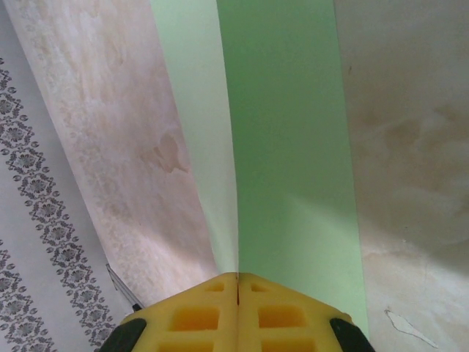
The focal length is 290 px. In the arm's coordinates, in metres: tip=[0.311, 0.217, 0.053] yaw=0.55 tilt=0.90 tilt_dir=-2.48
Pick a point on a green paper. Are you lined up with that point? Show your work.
Green paper: at (300, 242)
Going straight down, the gripper lands at: (315, 234)
Error right in the image ≈ -0.006 m
Error up in the image ≈ -0.008 m
Image right, in the arm's axes = (cos(yaw), sin(yaw)) = (cos(0.55), sin(0.55)) = (0.853, 0.523)
Image up, in the arm's axes = (-sin(yaw), cos(yaw)) = (-0.523, 0.853)
Move = error right × image right + error up × image up = -0.006 × (0.853, 0.523) + (-0.008) × (-0.523, 0.853) = (-0.001, -0.010) m
Target = tip + move = (0.311, 0.217) + (-0.001, -0.010) = (0.310, 0.207) m
Distance to move = √((-0.001)² + (-0.010)²) = 0.010 m
Lined up (within 0.02 m)? 0.010 < 0.02, so yes
